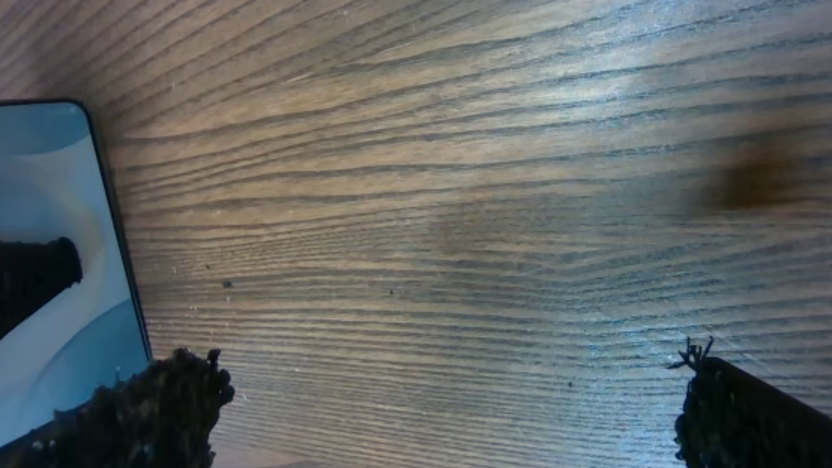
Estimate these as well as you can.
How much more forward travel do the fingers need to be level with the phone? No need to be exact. 4 inches
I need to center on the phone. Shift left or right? Left
